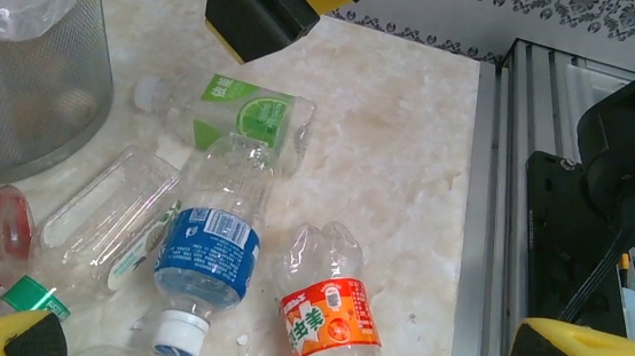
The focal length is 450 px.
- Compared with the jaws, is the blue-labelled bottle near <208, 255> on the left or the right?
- Left
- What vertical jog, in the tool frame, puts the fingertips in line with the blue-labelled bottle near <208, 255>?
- 9.8 centimetres down
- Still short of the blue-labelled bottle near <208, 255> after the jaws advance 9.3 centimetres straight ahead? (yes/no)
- Yes
